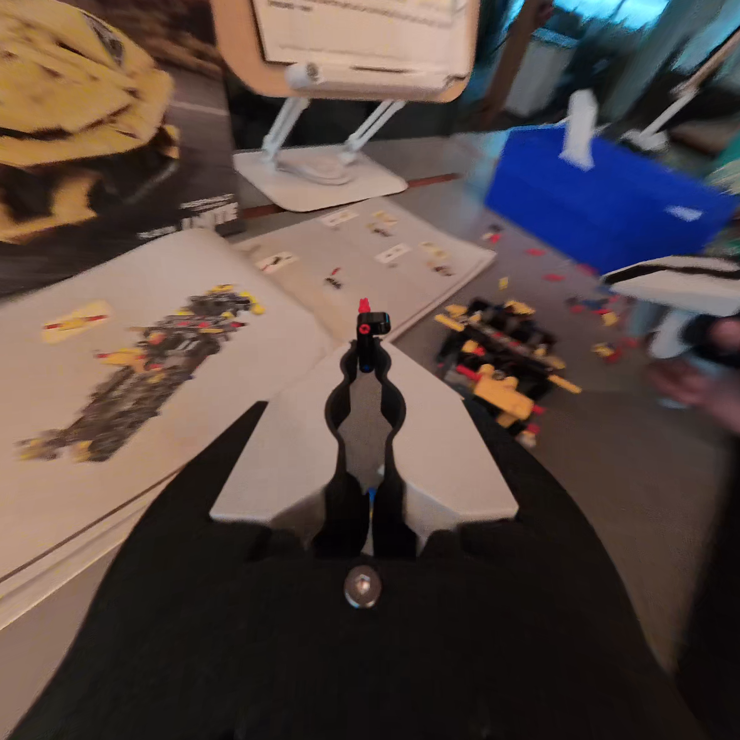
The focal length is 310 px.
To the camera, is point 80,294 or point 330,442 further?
point 80,294

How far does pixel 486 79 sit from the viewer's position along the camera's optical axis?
4.502 m

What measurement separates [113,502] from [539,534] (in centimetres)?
20.7

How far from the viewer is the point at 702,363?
23.7 centimetres

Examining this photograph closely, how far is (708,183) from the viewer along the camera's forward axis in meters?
0.874

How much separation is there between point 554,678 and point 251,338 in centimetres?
23.9

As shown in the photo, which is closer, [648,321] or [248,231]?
[648,321]

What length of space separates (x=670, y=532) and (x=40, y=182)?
0.500 metres

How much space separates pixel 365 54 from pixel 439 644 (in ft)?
1.463

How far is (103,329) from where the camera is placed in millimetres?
226

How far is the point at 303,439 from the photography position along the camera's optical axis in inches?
3.21

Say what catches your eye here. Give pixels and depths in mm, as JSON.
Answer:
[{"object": "open instruction booklet", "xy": [160, 320], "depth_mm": 236}, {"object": "blue bin", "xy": [600, 200], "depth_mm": 392}]

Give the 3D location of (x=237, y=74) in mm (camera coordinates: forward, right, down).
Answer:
(260, -111, -247)

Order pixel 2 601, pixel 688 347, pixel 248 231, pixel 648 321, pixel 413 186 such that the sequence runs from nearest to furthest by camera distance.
pixel 2 601 < pixel 688 347 < pixel 648 321 < pixel 248 231 < pixel 413 186

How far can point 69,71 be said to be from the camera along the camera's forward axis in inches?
7.46

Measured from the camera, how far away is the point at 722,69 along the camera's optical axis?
15.469ft

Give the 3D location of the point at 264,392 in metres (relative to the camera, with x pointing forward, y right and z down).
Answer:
(0.217, -0.074, 0.015)

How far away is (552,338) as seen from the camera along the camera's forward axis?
294 millimetres
